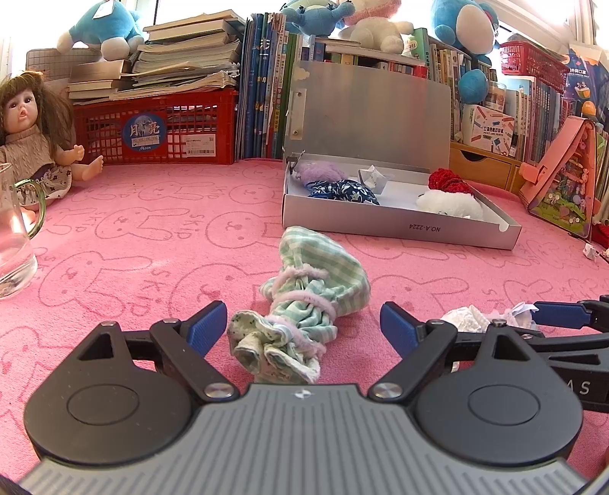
| camera depth of the spot at pixel (415, 175) | 474 millimetres |
| the spot at pixel (125, 357) camera distance | 67 millimetres |
| Distance (the spot at pixel (237, 277), the spot at pixel (254, 279)) | 13 millimetres |
| more remote of the spot at pixel (469, 241) and the spot at pixel (237, 277) | The spot at pixel (469, 241) |
| measured distance the spot at pixel (125, 357) to the spot at pixel (276, 259) | 173 millimetres |
| the spot at pixel (276, 259) distance from viewpoint | 237 millimetres |
| the spot at pixel (254, 279) camera distance | 210 millimetres |
